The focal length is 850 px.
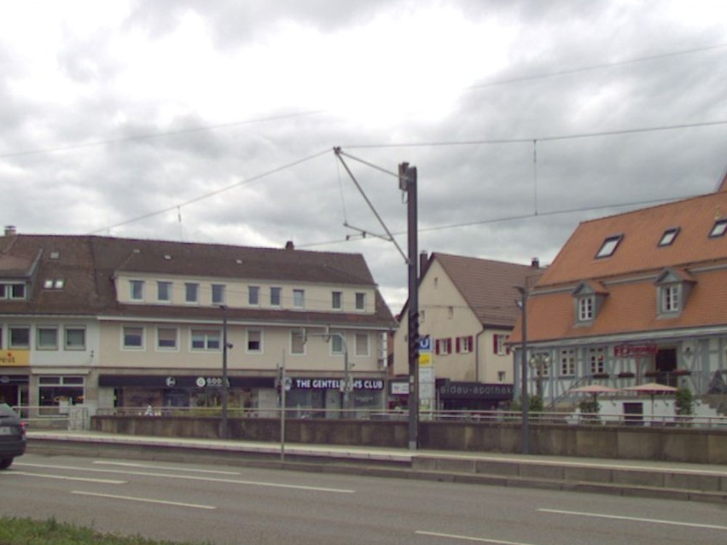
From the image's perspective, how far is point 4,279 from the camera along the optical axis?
50.4 meters

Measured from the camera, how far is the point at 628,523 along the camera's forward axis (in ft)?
36.8

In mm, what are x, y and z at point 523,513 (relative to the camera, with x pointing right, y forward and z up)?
(2263, 12092, -3340)

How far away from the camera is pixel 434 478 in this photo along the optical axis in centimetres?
1617

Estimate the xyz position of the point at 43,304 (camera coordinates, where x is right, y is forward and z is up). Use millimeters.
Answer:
(-19643, 50923, -1842)

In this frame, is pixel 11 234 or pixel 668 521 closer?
pixel 668 521

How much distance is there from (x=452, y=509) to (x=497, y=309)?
2201 inches

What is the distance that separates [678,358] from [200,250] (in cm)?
3248

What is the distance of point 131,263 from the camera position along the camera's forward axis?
55844 mm

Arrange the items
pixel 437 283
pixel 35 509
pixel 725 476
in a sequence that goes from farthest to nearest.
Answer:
pixel 437 283, pixel 725 476, pixel 35 509

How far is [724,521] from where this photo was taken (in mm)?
11637

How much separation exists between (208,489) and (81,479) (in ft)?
11.2

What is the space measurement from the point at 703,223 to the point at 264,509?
118 feet

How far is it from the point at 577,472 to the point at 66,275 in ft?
139

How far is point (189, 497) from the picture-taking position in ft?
42.0

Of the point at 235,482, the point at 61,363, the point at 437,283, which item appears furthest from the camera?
the point at 437,283

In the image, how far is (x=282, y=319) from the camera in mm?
55913

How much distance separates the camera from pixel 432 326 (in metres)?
68.8

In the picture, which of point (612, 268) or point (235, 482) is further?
point (612, 268)

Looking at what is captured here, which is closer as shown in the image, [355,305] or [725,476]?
[725,476]

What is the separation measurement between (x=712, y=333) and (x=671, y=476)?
20.4 m

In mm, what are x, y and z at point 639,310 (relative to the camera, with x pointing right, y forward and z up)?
(12582, 40339, -1739)

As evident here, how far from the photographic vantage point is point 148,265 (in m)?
55.7
